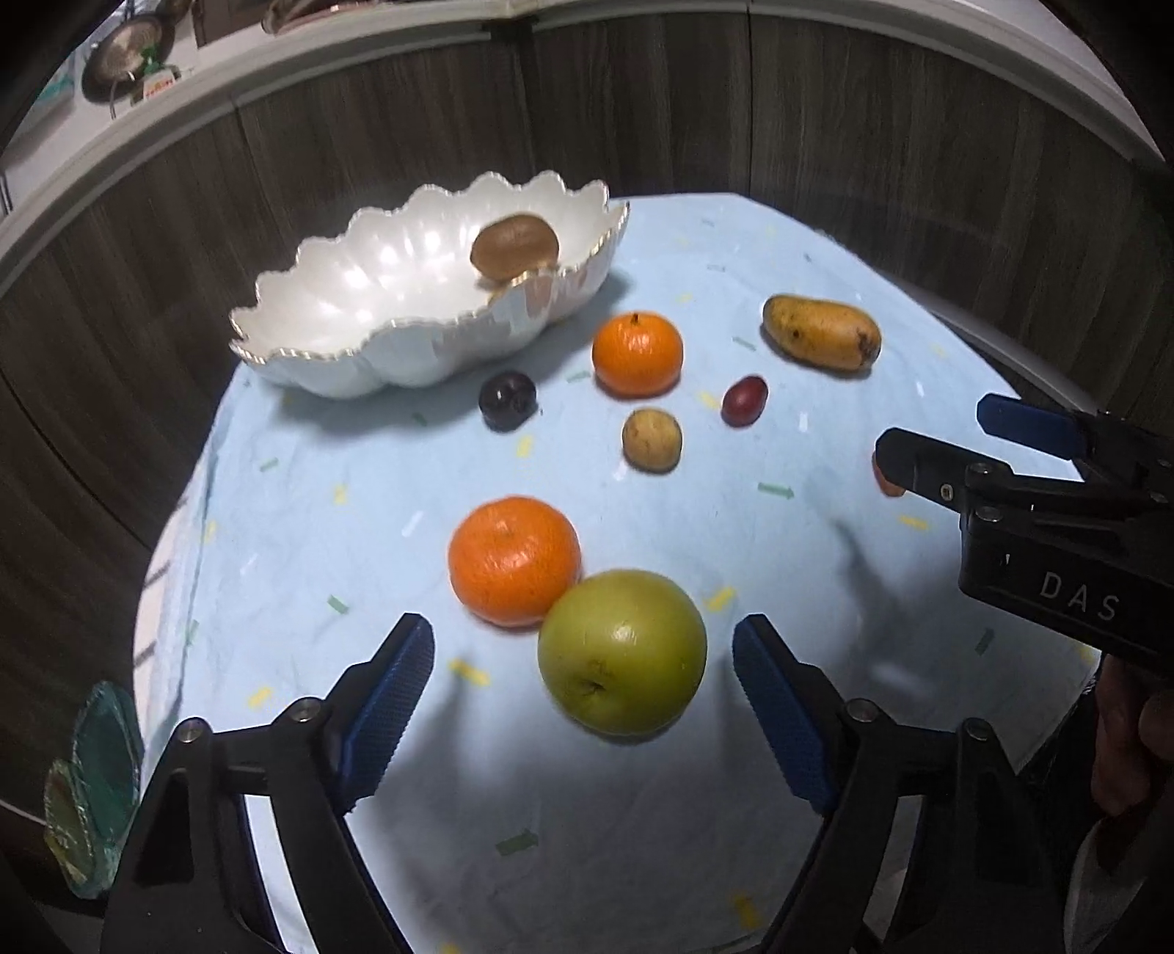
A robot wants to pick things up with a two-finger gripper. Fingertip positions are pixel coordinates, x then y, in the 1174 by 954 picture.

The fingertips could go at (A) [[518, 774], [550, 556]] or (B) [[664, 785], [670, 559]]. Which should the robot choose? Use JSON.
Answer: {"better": "B", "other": "slips"}

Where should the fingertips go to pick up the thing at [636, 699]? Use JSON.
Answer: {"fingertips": [[509, 670], [732, 653]]}

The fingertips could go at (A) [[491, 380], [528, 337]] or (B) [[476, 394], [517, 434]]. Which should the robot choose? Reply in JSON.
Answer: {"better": "B", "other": "misses"}

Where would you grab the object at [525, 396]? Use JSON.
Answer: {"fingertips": [[478, 376], [555, 434]]}

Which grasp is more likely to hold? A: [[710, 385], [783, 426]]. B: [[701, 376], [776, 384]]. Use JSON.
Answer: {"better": "A", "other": "slips"}

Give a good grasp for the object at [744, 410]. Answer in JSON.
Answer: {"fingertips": [[715, 386], [779, 422]]}

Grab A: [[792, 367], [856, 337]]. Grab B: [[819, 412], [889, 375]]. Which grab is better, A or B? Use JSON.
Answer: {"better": "A", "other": "slips"}

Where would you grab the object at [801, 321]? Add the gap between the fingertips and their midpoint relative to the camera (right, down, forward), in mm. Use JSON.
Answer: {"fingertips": [[749, 331], [884, 364]], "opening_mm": 86, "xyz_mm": [138, -89, 226]}

